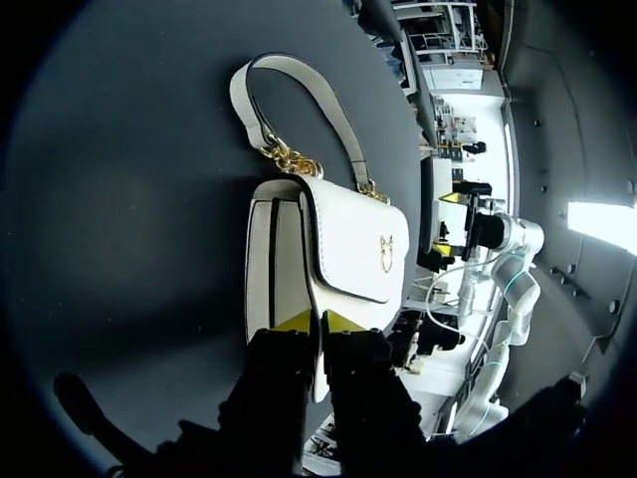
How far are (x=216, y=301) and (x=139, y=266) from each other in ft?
0.17

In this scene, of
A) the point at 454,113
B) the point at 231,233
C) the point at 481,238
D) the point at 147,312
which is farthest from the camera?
the point at 454,113

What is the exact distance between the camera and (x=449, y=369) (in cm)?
403.0

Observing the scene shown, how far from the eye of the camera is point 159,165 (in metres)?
0.08

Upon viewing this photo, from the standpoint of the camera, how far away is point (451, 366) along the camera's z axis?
4.02m

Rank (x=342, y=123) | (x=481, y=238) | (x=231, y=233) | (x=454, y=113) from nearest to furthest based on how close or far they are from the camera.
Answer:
1. (x=231, y=233)
2. (x=342, y=123)
3. (x=481, y=238)
4. (x=454, y=113)

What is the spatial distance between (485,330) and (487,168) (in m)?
3.88

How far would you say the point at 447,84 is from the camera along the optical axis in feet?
10.50

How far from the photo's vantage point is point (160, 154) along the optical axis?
2.96 inches

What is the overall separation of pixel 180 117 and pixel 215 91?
0.03 meters

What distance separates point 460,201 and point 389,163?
170 mm

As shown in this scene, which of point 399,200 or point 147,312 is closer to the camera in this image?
point 147,312

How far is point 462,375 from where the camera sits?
3.81 m

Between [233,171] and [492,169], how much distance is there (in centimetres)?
564.3

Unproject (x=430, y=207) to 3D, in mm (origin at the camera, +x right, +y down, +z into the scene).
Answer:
(818, -213, 1373)

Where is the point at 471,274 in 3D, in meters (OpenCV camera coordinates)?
(1.361, 0.332, 1.493)

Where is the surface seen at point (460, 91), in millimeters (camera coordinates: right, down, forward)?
(3392, -3478, 3236)

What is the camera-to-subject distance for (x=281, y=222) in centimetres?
11.7

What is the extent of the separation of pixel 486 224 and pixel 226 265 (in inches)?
18.34

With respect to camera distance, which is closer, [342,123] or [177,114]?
[177,114]

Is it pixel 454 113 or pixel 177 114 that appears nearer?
pixel 177 114

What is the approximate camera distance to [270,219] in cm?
12.1

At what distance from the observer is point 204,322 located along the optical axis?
0.10 meters
